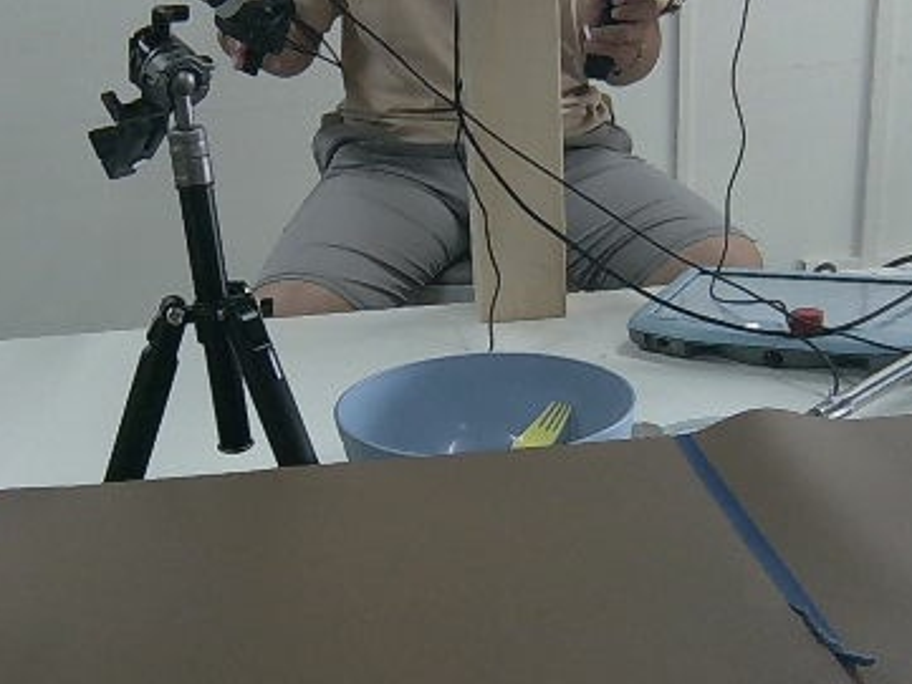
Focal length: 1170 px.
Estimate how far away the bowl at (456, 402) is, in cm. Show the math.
Actual size ≈ 19.5 cm
Opposite edges: (336, 414), (633, 390)
Apparent size = √((633 - 336)² + (414 - 390)²) = 298 px
Distance = focal length · actual size / apparent size = 1170 · 19.5 / 298 = 76.6 cm
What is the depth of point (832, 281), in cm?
118.8
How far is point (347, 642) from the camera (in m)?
0.492
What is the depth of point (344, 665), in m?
0.475
